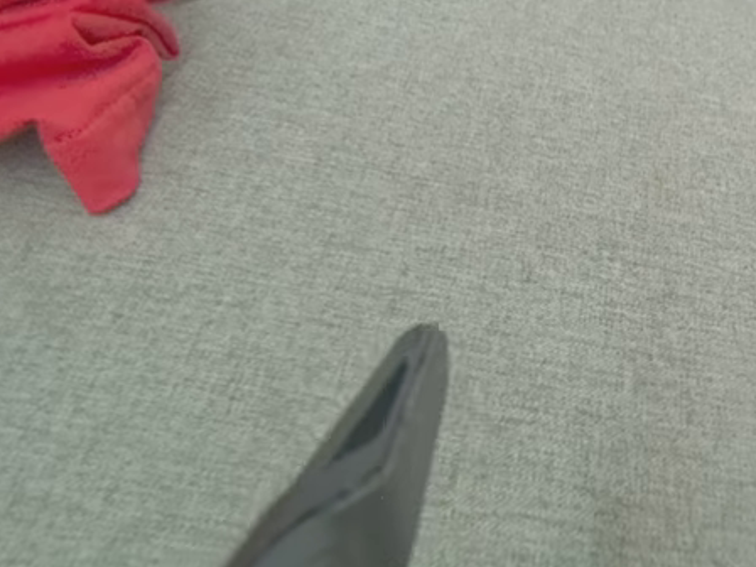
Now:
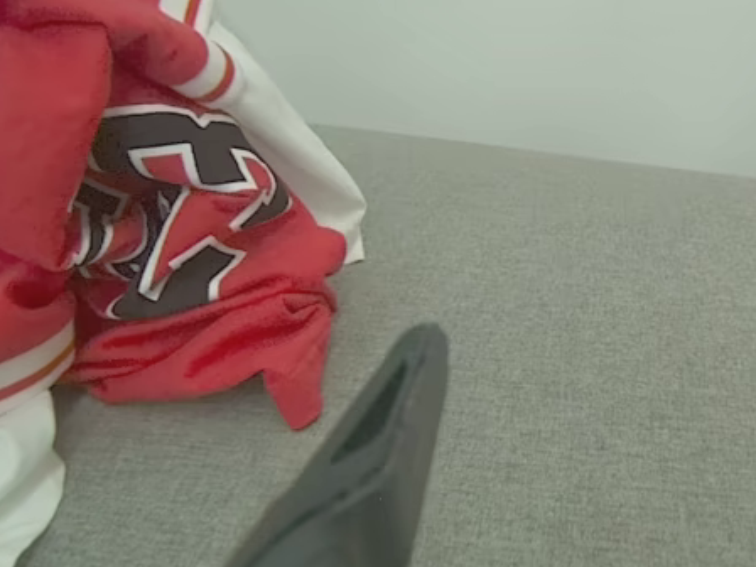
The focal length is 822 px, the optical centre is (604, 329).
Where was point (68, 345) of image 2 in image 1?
out of view
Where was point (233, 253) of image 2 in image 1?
out of view
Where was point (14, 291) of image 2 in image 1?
out of view
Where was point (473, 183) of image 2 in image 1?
out of view
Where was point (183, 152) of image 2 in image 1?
out of view
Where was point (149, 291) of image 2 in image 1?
out of view
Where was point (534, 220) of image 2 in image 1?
out of view
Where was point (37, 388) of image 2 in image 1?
out of view
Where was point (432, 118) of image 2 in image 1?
out of view
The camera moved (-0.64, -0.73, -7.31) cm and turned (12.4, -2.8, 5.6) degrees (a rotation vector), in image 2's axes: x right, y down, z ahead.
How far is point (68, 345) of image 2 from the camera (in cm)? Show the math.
Match in image 1: out of view, so can't triangulate
Depth by eye ~ 24.7 cm
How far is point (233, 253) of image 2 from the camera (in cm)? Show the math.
Match in image 1: out of view, so can't triangulate
Depth by eye ~ 27.3 cm
